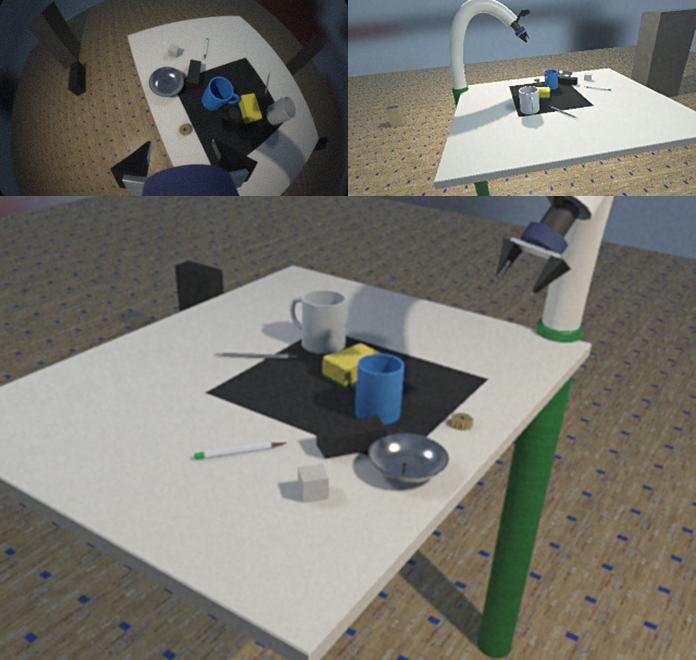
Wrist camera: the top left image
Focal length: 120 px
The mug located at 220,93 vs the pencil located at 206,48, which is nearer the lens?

the mug

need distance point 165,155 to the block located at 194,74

about 39.6 in

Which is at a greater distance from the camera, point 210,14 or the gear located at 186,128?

point 210,14

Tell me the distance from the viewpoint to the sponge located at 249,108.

about 13.1 in

